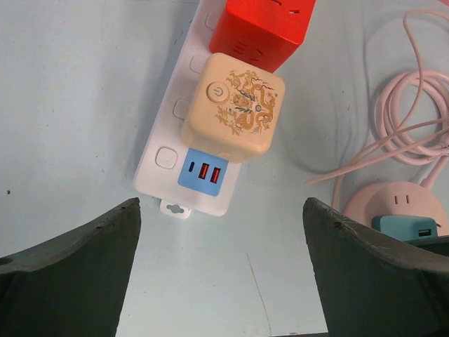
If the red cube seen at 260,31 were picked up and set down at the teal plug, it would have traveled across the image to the right.
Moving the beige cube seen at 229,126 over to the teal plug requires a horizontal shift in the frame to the right.
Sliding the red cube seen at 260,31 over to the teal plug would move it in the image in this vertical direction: down.
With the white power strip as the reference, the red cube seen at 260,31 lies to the right in the picture.
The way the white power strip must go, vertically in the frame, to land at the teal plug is down.
